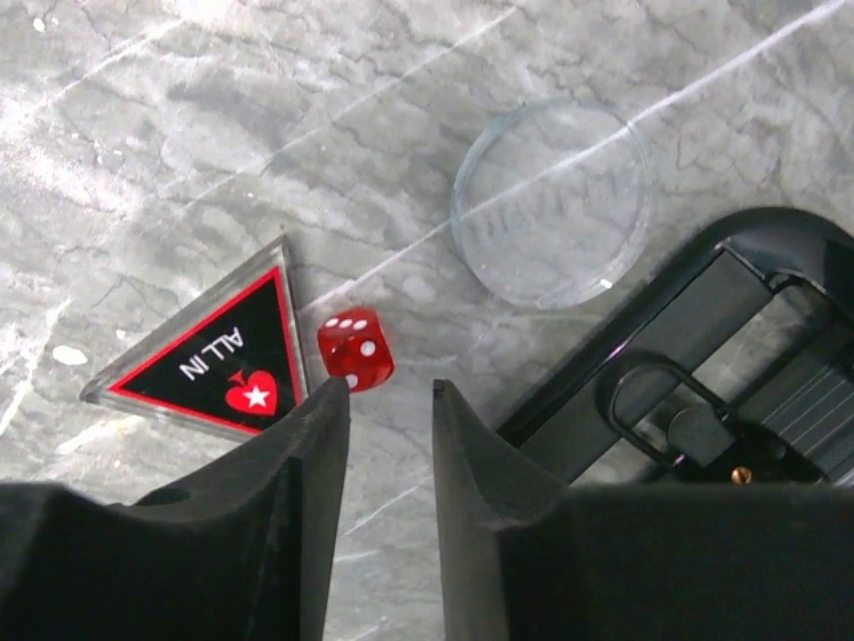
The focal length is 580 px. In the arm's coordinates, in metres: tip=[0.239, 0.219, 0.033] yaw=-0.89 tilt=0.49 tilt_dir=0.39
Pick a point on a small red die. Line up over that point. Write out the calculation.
Small red die: pixel (355, 350)
Spot straight below the gripper: (381, 356)
Gap right in the image ~ -0.007 m
Gap up in the image ~ 0.003 m
Image right, in the arm's axes = (cos(yaw), sin(yaw)) = (cos(-0.89), sin(-0.89)) = (0.629, -0.777)
Image up, in the arm's axes = (-sin(yaw), cos(yaw)) = (0.777, 0.629)
Move = gap right * image right + gap up * image up = -0.007 * (0.629, -0.777) + 0.003 * (0.777, 0.629) = (-0.002, 0.007) m
Target = tip + move = (0.239, 0.219) + (-0.002, 0.007) = (0.237, 0.226) m
Distance to move = sqrt((-0.002)**2 + 0.007**2) = 0.007 m
Lined up before the move (within 0.02 m)? 0.007 < 0.02, so yes
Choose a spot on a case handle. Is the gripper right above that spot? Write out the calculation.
Case handle: pixel (815, 286)
Spot straight below the gripper: (381, 356)
Gap right in the image ~ 0.119 m
Gap up in the image ~ 0.022 m
Image right, in the arm's axes = (cos(yaw), sin(yaw)) = (cos(-0.89), sin(-0.89)) = (0.629, -0.777)
Image up, in the arm's axes = (-sin(yaw), cos(yaw)) = (0.777, 0.629)
Move = gap right * image right + gap up * image up = 0.119 * (0.629, -0.777) + 0.022 * (0.777, 0.629) = (0.092, -0.079) m
Target = tip + move = (0.239, 0.219) + (0.092, -0.079) = (0.331, 0.140) m
Distance to move = sqrt(0.092**2 + (-0.079)**2) = 0.121 m
Lined up (within 0.02 m)? 0.121 >= 0.02, so no
